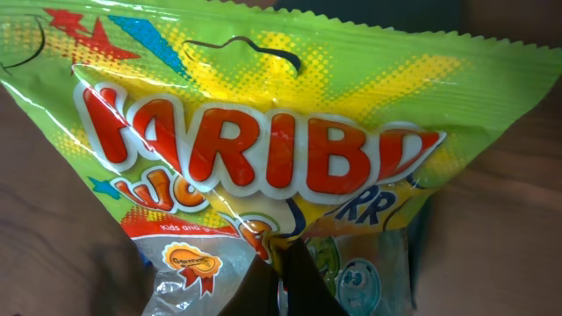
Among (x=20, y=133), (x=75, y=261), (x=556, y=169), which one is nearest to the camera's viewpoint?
(x=556, y=169)

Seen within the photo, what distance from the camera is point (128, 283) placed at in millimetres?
408

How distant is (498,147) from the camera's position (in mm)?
264

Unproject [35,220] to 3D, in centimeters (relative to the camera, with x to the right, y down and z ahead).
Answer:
(-44.1, 11.6, 51.1)

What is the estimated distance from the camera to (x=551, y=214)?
9.56 inches

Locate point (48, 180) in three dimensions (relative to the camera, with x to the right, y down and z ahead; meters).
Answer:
(-0.419, 0.043, 0.514)

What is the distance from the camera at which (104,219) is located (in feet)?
1.461

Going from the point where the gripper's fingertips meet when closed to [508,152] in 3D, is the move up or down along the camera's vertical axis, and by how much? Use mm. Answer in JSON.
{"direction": "up", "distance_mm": 39}

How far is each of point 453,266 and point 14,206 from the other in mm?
727

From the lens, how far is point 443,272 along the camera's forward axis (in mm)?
267

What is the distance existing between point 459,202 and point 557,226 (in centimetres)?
7.2

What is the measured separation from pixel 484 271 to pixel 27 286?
679mm

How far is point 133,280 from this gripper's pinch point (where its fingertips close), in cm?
39.9

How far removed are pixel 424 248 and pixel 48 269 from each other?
578mm

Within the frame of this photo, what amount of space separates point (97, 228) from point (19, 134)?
0.314 m

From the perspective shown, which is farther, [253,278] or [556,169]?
[556,169]

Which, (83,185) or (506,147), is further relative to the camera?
(83,185)

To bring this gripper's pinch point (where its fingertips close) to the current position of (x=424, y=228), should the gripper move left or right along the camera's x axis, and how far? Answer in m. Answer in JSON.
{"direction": "right", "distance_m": 0.144}

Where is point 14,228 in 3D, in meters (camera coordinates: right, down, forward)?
(-0.498, 0.136, 0.533)

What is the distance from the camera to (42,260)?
48.8cm

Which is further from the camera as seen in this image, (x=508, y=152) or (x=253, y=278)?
(x=508, y=152)

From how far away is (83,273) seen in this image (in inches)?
17.53

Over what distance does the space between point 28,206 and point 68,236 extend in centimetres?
13.2

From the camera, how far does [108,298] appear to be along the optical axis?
41.9 cm

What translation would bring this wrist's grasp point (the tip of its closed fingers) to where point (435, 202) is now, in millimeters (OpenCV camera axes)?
(154, 10, 184)

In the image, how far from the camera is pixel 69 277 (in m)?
0.456

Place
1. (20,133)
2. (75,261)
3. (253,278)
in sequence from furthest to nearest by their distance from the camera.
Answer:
(20,133)
(75,261)
(253,278)
